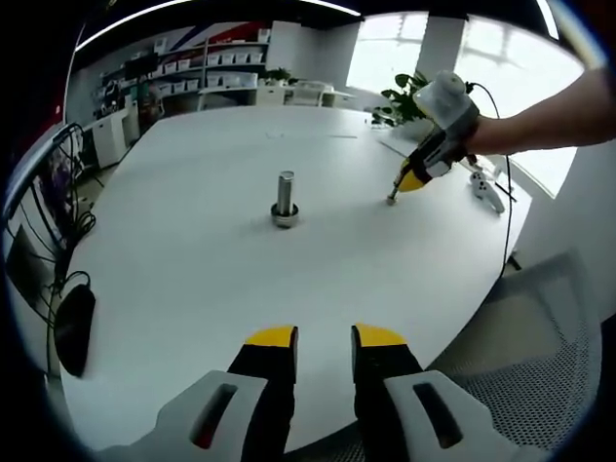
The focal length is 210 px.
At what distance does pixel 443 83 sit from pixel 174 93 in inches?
213.46

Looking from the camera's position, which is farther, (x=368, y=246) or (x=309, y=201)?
(x=309, y=201)

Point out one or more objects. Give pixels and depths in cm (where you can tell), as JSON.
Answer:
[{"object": "mesh chair", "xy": [543, 378]}, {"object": "white table", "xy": [191, 281], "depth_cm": 18.9}, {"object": "thin stud", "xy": [393, 194], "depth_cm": 33.8}]

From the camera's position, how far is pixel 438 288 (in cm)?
21.7

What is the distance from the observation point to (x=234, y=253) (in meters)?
0.224

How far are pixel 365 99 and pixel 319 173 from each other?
4.096 meters

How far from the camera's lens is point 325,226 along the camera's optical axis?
27.6 centimetres

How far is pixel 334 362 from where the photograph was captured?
5.91 inches

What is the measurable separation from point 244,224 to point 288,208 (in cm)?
6.4

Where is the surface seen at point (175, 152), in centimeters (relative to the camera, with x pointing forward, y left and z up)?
(42.1, 34.0, 20.0)

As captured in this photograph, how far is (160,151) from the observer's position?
0.425 m

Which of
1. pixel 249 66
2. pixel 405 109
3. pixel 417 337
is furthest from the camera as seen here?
pixel 249 66

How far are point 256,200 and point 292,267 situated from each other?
133mm

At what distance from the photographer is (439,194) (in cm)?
41.9

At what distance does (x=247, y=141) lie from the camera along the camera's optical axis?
48.6cm

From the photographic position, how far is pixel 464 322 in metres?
0.180

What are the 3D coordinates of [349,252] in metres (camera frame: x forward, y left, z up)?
(0.246, -0.050, -0.027)

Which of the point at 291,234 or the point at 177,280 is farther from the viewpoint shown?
the point at 291,234
